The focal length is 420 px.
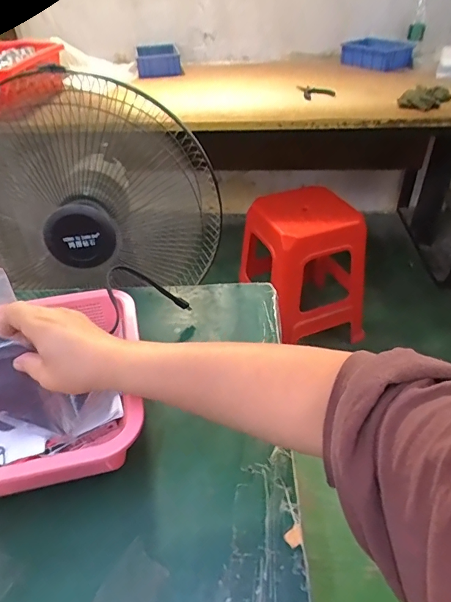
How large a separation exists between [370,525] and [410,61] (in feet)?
4.677

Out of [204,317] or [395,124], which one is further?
[395,124]

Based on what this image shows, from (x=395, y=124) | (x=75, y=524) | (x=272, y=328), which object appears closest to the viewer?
(x=75, y=524)

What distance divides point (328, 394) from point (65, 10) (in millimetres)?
1882

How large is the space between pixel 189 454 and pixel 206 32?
1.661 meters

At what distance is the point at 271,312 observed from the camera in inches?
22.80

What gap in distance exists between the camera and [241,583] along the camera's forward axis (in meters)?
0.342

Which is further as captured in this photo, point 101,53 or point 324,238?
point 101,53

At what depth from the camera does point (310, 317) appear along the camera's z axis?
4.575 feet

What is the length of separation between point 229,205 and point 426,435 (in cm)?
190.4

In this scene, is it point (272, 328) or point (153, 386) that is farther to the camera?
point (272, 328)

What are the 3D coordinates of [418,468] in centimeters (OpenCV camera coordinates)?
(10.8, 9.4, 23.7)

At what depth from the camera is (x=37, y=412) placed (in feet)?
1.356

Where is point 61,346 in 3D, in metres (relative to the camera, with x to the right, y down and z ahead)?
(-0.135, 0.037, 0.348)

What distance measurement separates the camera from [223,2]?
5.044ft

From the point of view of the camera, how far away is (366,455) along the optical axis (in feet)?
0.895

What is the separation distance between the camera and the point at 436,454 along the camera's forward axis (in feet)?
0.758

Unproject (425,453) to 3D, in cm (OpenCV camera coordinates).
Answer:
(11.2, 8.5, 23.8)

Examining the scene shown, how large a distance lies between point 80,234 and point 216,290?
0.206 metres

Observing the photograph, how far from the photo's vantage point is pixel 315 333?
4.685ft

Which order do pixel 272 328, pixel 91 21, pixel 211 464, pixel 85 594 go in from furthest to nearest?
pixel 91 21
pixel 272 328
pixel 211 464
pixel 85 594

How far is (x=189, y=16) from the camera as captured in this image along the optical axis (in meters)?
1.583

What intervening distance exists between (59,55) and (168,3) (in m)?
0.469
